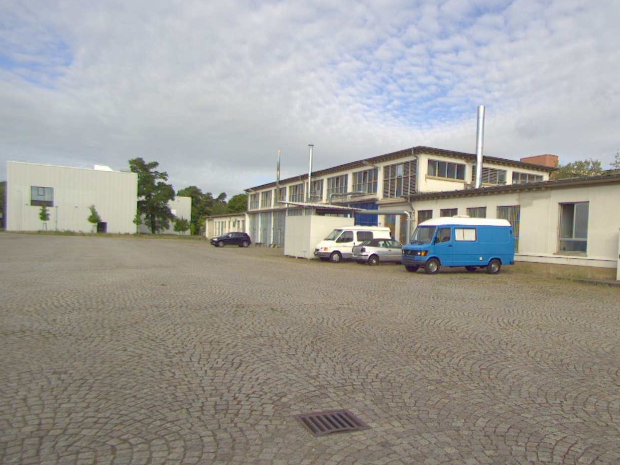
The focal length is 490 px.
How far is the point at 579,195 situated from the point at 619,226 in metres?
2.65

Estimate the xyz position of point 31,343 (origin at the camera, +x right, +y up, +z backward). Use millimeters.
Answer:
(-3556, -1376, -6650)

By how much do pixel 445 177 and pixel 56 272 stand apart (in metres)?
25.6

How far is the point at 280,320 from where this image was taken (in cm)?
839

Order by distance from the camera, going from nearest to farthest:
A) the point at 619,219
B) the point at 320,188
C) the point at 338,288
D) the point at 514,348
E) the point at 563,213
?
1. the point at 514,348
2. the point at 338,288
3. the point at 619,219
4. the point at 563,213
5. the point at 320,188

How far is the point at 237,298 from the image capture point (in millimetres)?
10448

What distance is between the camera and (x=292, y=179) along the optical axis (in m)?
53.7

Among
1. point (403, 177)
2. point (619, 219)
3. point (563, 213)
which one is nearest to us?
point (619, 219)

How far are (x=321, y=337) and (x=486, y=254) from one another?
16101mm

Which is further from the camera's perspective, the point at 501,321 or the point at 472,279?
the point at 472,279

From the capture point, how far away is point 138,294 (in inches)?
406

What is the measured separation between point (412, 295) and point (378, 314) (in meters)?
2.84

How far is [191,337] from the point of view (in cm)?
695

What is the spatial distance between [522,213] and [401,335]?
18.5 meters

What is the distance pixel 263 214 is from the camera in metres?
63.1

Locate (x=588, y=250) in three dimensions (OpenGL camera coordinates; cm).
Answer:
(1200, -73, -2001)

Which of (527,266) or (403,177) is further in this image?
(403,177)

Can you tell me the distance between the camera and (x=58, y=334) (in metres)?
7.05

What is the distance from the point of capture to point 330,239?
28.2m

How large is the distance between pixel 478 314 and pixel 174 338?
5.78m

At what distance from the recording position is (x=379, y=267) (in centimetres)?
2077

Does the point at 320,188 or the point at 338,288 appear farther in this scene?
the point at 320,188

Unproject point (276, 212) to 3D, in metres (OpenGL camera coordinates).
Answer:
(-3.84, 2.24, -58.62)
